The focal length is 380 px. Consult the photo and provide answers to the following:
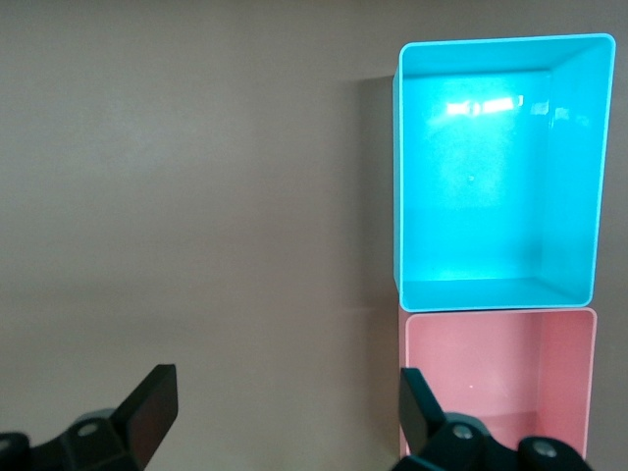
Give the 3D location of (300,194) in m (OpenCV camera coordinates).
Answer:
(-0.023, -0.062, 0.557)

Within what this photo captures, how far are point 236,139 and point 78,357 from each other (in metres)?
0.436

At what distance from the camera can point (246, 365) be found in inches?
23.72

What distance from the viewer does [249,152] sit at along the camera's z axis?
54.9 cm

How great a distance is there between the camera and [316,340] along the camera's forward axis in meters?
0.593

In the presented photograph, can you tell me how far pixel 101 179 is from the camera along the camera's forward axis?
0.561 m

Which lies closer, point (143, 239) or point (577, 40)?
point (577, 40)

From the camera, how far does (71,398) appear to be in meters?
0.621

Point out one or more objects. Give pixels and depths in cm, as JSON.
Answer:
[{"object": "pink bin", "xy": [500, 367], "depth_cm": 59.3}, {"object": "blue bin", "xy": [495, 166], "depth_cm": 54.5}]

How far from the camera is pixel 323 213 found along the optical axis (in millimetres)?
560

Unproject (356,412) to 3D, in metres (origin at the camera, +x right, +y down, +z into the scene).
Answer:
(0.065, 0.284, 0.611)

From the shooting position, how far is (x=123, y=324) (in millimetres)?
597

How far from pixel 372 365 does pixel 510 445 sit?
26.9 centimetres

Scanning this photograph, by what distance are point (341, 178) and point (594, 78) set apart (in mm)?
328

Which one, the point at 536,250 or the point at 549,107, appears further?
the point at 536,250

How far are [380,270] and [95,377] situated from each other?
49.1 centimetres

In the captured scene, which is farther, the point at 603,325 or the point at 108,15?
the point at 603,325

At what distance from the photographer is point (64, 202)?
0.568m
